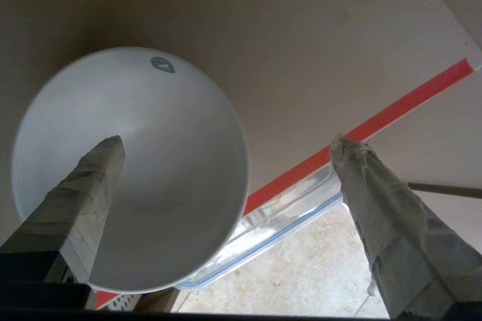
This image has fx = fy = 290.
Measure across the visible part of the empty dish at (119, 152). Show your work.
Actual span ≈ 11.8 cm
Edge pixels: (46, 84), (221, 247)
Span in pixels = sqrt((221 - 46)^2 + (247 - 84)^2) = 239 px
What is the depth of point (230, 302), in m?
0.68
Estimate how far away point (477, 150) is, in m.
0.22
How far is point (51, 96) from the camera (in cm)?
14.7
